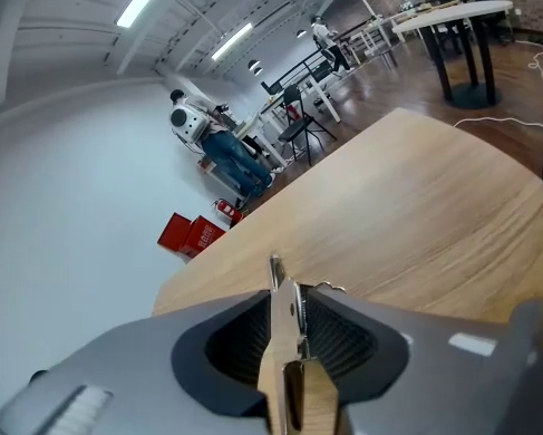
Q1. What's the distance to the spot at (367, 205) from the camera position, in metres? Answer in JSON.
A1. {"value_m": 0.121}

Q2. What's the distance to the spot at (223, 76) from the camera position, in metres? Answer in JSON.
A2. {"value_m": 3.375}

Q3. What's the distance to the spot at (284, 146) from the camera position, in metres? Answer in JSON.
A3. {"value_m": 2.423}

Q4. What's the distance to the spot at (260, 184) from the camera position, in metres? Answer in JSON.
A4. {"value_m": 1.954}

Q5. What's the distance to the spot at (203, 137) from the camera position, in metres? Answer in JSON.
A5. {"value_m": 1.606}

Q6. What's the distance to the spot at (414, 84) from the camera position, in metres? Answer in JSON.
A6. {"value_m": 1.171}

